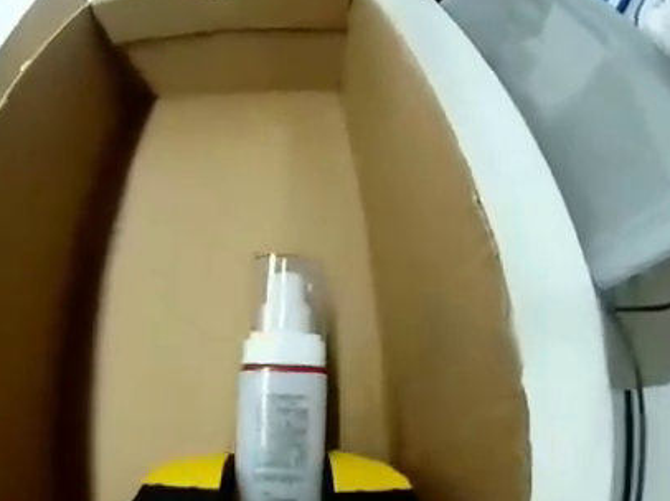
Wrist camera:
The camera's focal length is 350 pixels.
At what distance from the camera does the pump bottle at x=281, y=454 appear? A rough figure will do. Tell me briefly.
It's about 85 millimeters away.
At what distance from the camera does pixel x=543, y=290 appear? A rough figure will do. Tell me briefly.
It's about 185 millimeters away.
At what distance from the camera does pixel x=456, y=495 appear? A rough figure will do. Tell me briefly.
It's about 77 millimeters away.
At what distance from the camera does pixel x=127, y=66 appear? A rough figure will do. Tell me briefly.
It's about 168 millimeters away.
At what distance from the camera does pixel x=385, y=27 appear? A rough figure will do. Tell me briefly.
It's about 130 millimeters away.
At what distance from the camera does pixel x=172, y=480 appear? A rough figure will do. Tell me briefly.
It's about 69 millimeters away.
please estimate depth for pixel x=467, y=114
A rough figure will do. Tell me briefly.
It's roughly 251 millimeters from the lens.
